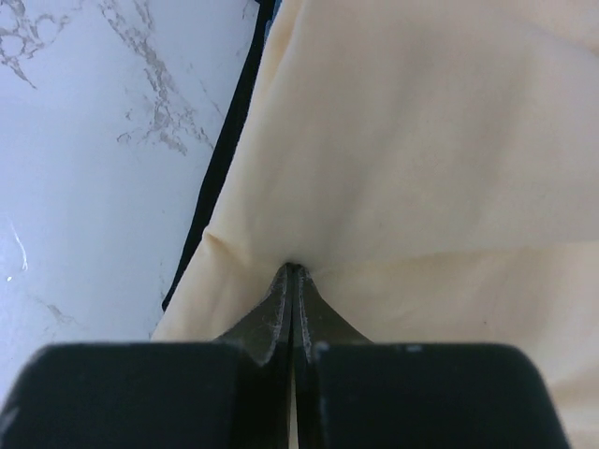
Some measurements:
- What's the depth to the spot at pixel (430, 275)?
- about 173 millimetres
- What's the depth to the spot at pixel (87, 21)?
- about 171 millimetres
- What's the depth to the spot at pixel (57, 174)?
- about 173 millimetres
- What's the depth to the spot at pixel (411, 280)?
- about 172 millimetres
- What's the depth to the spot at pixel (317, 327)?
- about 86 millimetres
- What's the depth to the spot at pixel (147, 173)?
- about 185 millimetres
